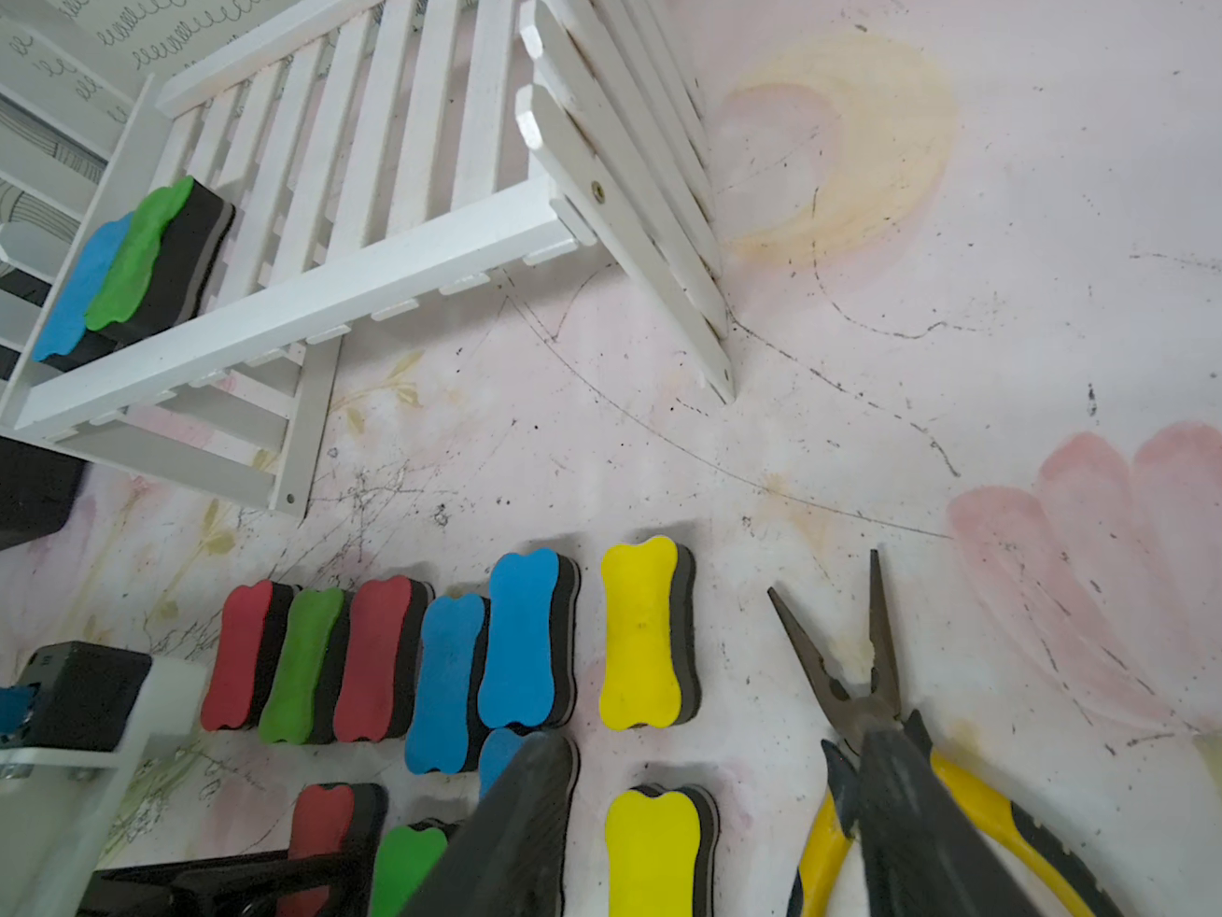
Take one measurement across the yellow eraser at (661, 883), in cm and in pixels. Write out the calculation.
Real size ≈ 3.8 cm
Edge pixels: (609, 883), (713, 883)
Size in the image = 713 − 609 = 104 px
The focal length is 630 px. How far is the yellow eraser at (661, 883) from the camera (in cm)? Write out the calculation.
Depth = focal length × real size ÷ size in the image = 630 × 3.8 ÷ 104 = 23.0 cm
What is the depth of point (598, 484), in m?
0.321
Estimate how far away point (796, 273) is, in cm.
32.5
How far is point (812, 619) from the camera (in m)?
0.257
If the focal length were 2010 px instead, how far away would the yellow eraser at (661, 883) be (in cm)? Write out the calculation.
Depth = focal length × real size ÷ size in the image = 2010 × 3.8 ÷ 104 = 73.4 cm
